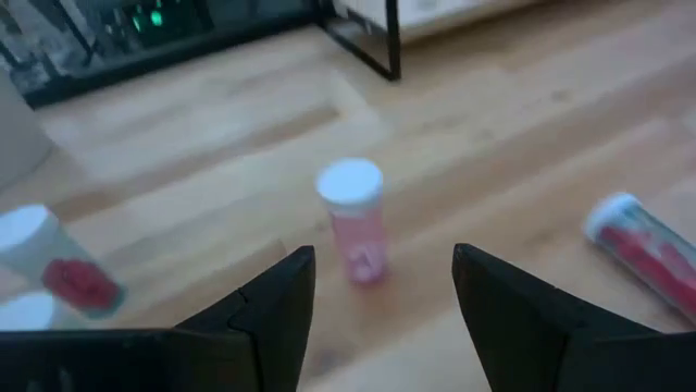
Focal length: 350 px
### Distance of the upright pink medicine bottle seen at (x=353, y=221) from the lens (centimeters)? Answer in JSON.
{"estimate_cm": 13.9}

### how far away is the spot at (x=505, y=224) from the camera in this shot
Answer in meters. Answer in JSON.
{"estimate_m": 0.191}

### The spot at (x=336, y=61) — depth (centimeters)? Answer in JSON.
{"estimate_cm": 36.7}

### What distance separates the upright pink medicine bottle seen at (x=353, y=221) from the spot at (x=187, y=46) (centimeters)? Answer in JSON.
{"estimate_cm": 38.4}

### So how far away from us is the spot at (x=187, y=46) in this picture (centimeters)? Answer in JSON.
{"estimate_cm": 41.1}

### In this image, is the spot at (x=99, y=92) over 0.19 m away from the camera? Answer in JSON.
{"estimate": true}

